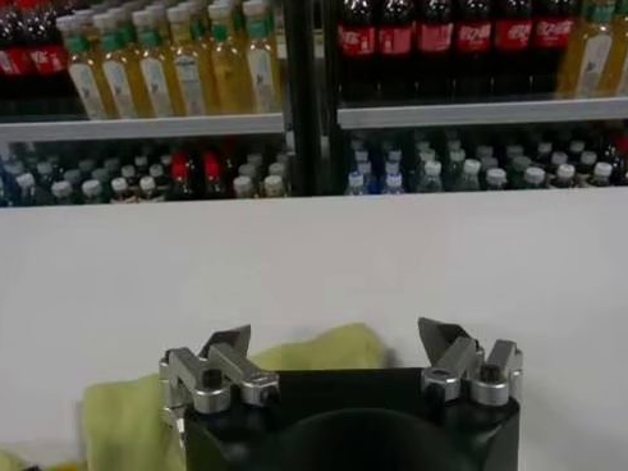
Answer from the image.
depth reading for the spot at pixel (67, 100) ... 898mm.
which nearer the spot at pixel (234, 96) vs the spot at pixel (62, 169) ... The spot at pixel (234, 96).
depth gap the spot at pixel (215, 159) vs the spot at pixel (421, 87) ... 142mm.
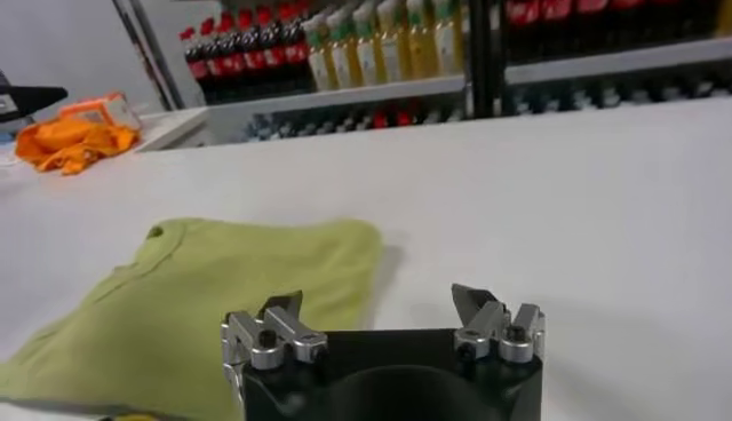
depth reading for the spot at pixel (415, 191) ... 422mm.
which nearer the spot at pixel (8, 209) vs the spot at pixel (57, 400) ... The spot at pixel (57, 400).
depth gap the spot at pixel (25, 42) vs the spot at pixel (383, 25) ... 976mm.
